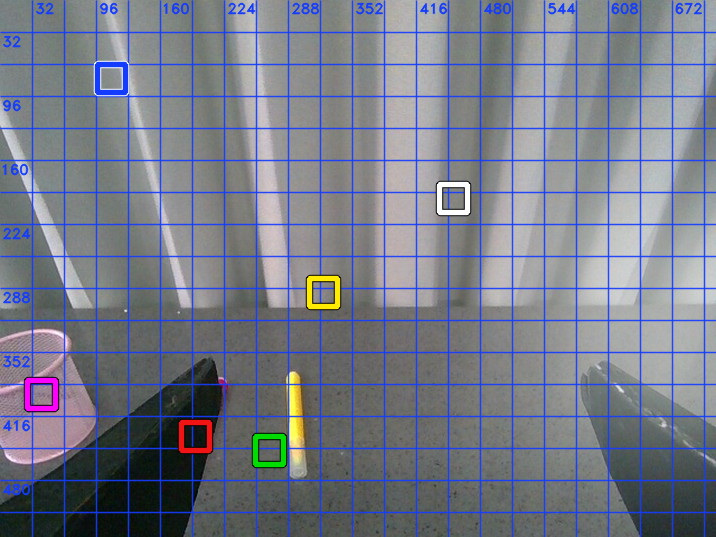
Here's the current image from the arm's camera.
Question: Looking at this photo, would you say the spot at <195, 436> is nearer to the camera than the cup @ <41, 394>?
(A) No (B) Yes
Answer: B

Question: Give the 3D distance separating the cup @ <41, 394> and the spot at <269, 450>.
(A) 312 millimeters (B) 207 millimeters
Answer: B

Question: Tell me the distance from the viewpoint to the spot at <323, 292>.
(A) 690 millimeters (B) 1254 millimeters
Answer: A

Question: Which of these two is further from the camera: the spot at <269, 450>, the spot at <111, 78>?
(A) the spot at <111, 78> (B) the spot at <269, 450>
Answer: A

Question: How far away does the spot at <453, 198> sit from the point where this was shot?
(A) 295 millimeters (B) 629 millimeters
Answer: B

